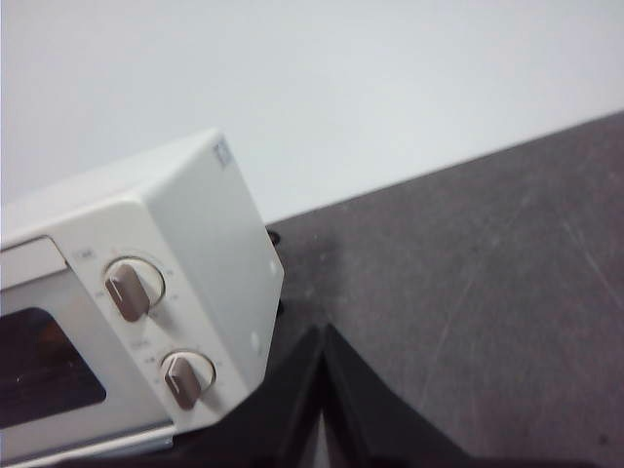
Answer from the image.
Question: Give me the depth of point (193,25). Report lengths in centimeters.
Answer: 63.3 centimeters

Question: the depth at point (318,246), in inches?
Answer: 23.9 inches

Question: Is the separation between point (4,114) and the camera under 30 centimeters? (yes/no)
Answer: no

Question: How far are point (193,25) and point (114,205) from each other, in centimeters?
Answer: 47.7 centimeters

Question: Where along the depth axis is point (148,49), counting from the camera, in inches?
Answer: 25.4 inches

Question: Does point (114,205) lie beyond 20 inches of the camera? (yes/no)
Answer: no

